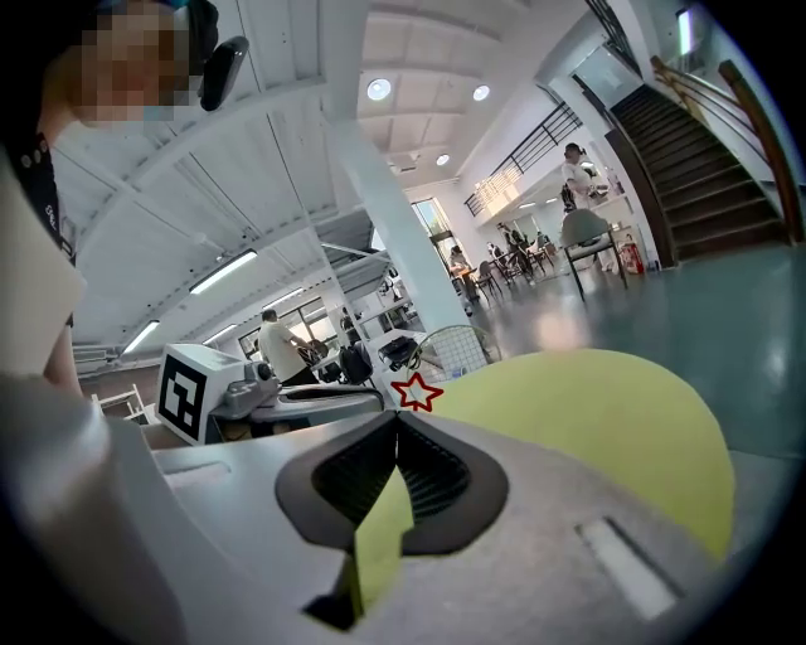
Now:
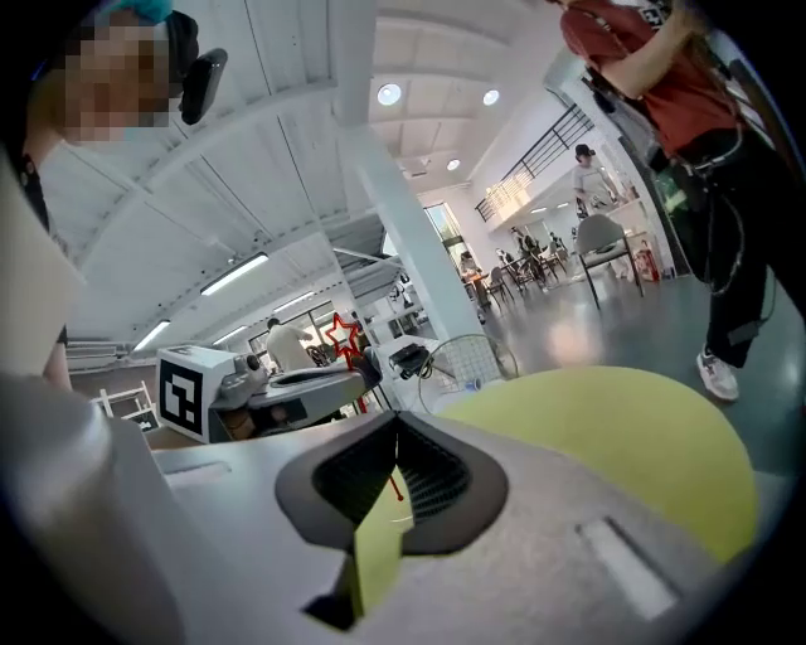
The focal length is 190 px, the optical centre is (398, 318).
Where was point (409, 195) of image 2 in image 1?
[398, 191]
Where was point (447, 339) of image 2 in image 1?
[435, 330]
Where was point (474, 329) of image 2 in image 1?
[460, 320]
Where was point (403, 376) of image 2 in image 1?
[392, 367]
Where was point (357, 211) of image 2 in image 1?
[345, 206]
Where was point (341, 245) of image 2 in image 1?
[330, 240]
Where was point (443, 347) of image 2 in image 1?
[431, 338]
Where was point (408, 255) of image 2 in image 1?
[396, 249]
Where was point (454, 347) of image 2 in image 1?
[441, 337]
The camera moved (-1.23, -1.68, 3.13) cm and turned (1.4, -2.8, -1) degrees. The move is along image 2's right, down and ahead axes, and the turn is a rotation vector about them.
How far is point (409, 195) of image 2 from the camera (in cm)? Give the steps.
Match in image 1: (398, 191)
Lens distortion: too large to triangulate
Estimated depth ≈ 115.3 cm
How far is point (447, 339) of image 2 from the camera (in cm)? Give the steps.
Match in image 1: (435, 330)
Lens distortion: small
Without the rotation = (435, 330) rotated by (-1.4, 2.8, 1) degrees = (445, 336)
Parallax in y = 336 - 339 = -3 px, too small to triangulate
Estimated depth ≈ 118.7 cm
